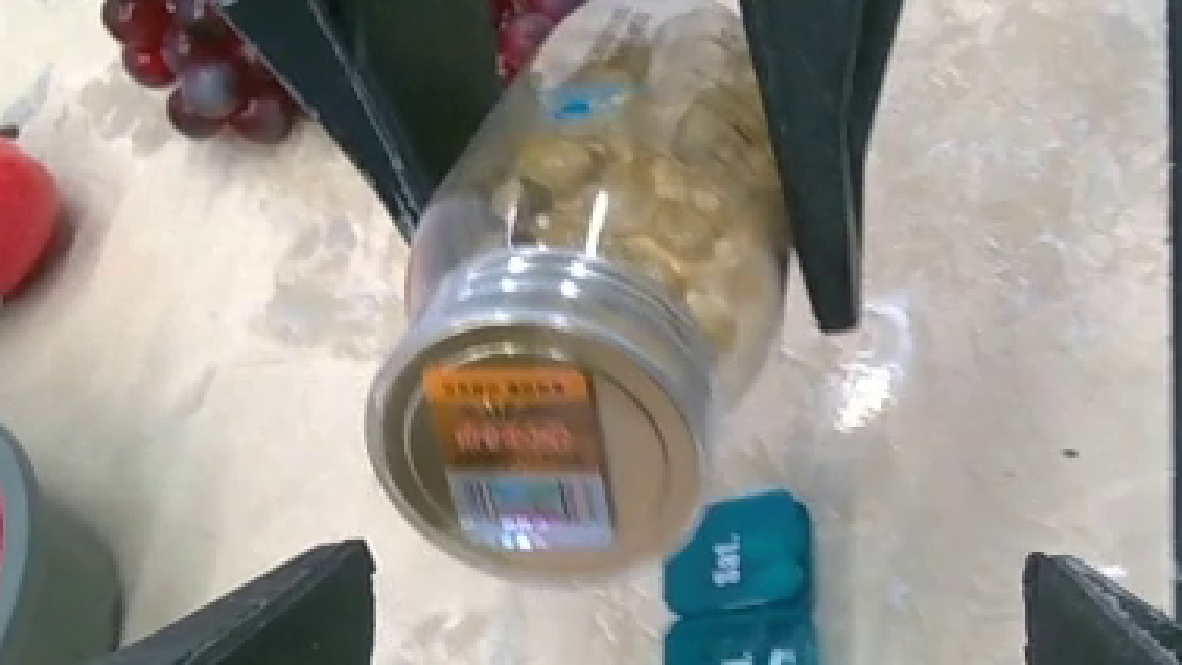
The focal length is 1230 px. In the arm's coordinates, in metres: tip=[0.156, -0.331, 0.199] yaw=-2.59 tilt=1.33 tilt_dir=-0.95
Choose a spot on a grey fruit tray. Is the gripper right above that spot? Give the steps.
Grey fruit tray: pixel (58, 597)
Where the gripper would land: (695, 588)
Gap right in the image ~ -0.231 m
Gap up in the image ~ 0.058 m
Image right, in the arm's axes = (cos(yaw), sin(yaw)) = (cos(-2.59), sin(-2.59)) = (-0.852, -0.524)
Image up, in the arm's axes = (-sin(yaw), cos(yaw)) = (0.524, -0.852)
Move = gap right * image right + gap up * image up = -0.231 * (-0.852, -0.524) + 0.058 * (0.524, -0.852) = (0.227, 0.072) m
New position = tip + move = (0.156, -0.331) + (0.227, 0.072) = (0.383, -0.259) m
Distance to move = sqrt(0.227**2 + 0.072**2) = 0.238 m
Lined up (within 0.02 m)? 0.238 >= 0.02, so no
